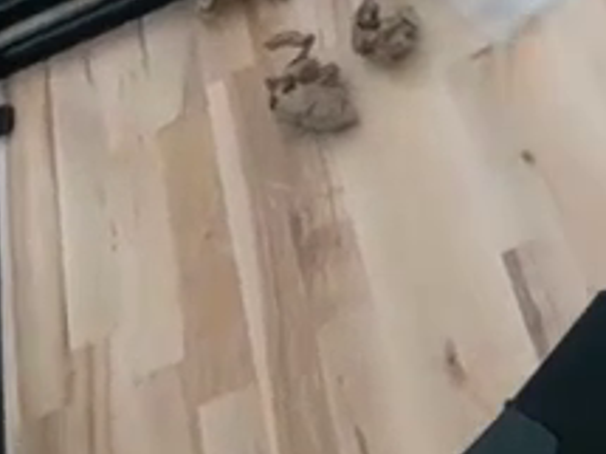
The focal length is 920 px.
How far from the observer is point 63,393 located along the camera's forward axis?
697 mm

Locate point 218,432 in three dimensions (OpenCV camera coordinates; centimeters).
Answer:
(-5.0, 13.2, 63.0)

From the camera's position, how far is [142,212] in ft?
2.399

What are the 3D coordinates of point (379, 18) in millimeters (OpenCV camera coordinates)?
(57, -156, 683)

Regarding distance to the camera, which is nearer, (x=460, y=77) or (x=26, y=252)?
(x=460, y=77)

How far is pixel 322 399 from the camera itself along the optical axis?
23.82 inches

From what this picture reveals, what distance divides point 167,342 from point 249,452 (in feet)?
0.346

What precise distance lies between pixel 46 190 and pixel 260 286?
0.219 m

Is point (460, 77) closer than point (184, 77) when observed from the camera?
Yes

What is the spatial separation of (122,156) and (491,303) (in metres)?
0.331

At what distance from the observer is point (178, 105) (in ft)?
2.490

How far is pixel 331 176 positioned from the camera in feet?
2.194

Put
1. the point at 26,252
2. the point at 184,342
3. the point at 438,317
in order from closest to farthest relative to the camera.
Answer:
1. the point at 438,317
2. the point at 184,342
3. the point at 26,252

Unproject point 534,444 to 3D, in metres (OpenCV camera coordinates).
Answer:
(0.017, 0.016, 0.068)

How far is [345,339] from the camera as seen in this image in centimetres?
61.5

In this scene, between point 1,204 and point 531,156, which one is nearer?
point 531,156

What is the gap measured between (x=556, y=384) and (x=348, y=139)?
0.603m

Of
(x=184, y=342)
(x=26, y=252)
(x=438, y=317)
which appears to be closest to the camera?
(x=438, y=317)

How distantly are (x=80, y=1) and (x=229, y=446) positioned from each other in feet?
1.387

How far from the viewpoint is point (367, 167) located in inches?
25.92

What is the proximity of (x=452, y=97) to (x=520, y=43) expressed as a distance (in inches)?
2.49

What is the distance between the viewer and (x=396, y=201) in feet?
2.088

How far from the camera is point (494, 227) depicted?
0.596 meters
